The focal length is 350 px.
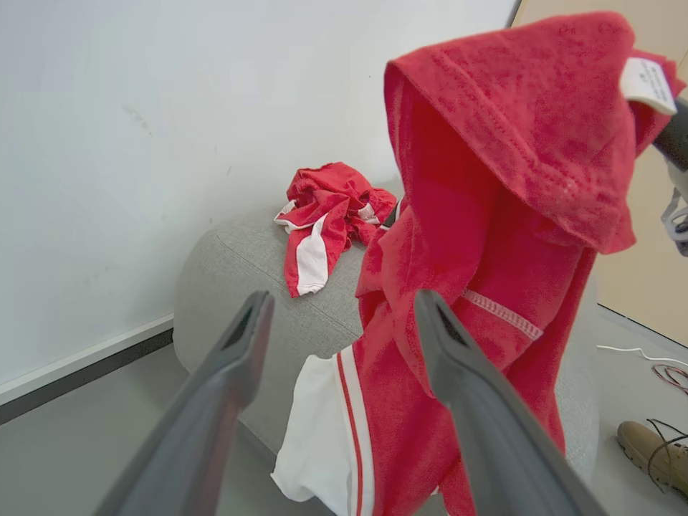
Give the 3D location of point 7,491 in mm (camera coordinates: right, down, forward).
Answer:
(-441, 305, 407)

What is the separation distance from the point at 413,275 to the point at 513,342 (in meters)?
0.063

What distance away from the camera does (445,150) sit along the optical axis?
0.164 metres

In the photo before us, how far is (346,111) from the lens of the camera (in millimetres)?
832

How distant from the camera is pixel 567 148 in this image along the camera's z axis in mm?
136

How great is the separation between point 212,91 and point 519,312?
535 millimetres

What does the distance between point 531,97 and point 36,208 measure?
0.521 metres

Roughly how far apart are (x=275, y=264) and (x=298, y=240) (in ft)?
0.139

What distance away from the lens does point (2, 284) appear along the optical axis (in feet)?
1.343

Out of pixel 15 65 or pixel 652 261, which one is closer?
pixel 15 65

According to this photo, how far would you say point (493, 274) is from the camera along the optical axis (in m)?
0.182

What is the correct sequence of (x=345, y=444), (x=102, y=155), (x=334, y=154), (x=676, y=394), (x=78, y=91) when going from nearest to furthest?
(x=345, y=444) < (x=78, y=91) < (x=102, y=155) < (x=334, y=154) < (x=676, y=394)

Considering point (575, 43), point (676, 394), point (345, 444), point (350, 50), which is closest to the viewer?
point (575, 43)

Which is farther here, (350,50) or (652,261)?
(652,261)

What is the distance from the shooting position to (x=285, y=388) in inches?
15.82

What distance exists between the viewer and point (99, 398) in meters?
0.556

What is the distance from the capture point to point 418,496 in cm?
25.4

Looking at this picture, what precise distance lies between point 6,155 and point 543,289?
51.8 centimetres

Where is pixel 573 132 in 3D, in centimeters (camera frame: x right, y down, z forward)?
(8.8, -4.8, 13.5)

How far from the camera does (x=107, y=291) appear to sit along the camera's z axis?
21.22 inches

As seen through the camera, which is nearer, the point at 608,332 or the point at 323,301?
the point at 323,301

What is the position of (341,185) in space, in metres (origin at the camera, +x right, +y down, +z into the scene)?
(-0.004, -0.099, 0.487)

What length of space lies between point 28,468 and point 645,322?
179.5 cm
